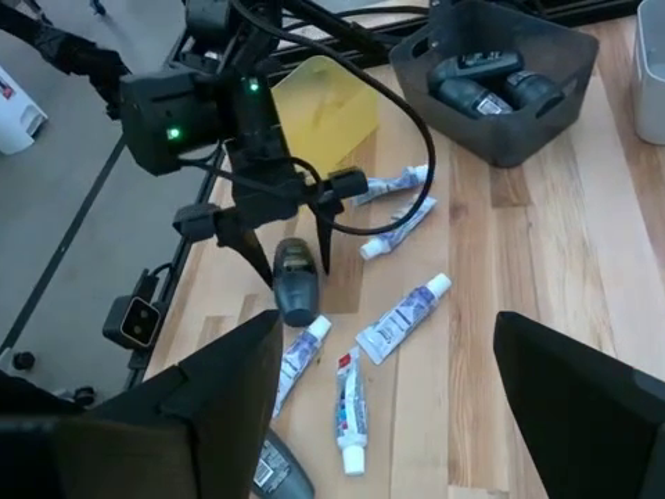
Operator: I want to know how far point column 326, row 402 is from the camera. Use centimeters.
Robot: 40.3 centimeters
Operator: I want to know how far point column 510, row 380 is from the camera. Use centimeters.
Robot: 9.5 centimeters
Operator: I want to know how far point column 287, row 22 is from the camera. Use centimeters.
Robot: 80.6 centimeters
